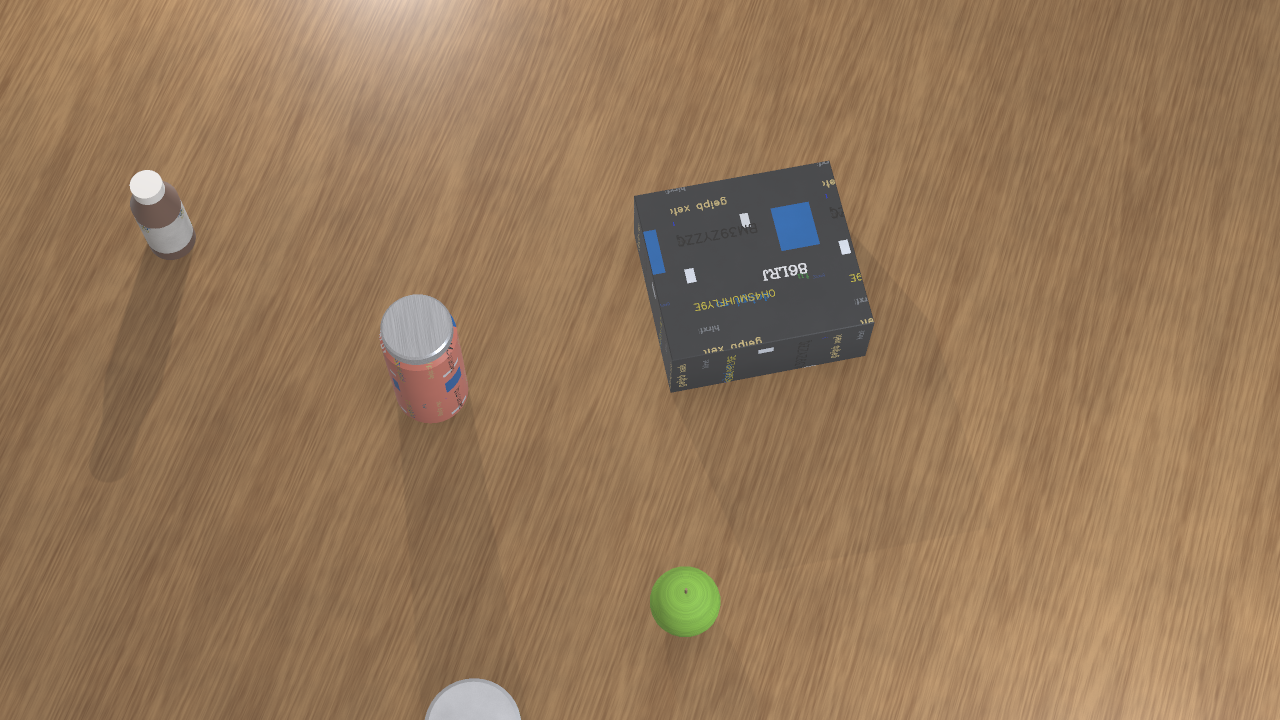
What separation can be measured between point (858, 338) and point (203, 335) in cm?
62.9

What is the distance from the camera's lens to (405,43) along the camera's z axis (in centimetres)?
200.5

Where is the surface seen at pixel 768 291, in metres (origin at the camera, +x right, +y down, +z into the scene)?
(0.120, -0.064, 1.808)

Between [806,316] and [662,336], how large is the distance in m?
0.137

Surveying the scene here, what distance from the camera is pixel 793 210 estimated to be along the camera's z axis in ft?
6.043

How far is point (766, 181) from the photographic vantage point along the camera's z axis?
1.854 m

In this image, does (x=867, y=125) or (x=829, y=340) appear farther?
(x=867, y=125)

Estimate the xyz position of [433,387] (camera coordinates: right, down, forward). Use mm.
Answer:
(-187, 25, 1757)

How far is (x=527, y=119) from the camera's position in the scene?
1970mm

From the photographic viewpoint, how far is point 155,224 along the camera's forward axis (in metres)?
1.837

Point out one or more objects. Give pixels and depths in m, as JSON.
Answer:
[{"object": "box", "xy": [751, 276], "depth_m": 1.814}]

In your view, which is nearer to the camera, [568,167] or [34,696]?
[34,696]

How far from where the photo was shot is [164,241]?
1.870 m

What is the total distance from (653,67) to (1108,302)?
0.516 meters

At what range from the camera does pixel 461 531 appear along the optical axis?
179.8cm

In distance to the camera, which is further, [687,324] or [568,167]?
[568,167]

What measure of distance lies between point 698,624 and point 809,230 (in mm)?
390

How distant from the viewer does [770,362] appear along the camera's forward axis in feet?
6.016
